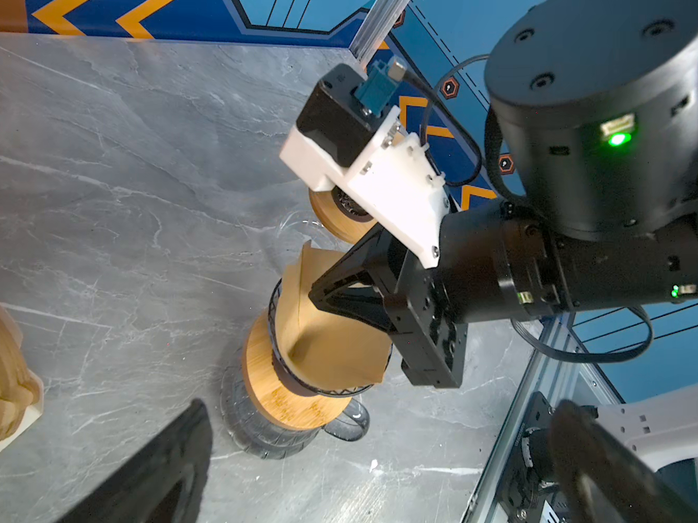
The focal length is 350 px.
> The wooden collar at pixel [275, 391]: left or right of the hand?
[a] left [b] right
a
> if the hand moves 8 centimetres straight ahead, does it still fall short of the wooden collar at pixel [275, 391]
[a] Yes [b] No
a
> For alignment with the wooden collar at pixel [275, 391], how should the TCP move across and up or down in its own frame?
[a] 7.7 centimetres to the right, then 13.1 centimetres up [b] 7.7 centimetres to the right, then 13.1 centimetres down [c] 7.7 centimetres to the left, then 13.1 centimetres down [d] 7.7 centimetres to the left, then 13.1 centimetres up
c
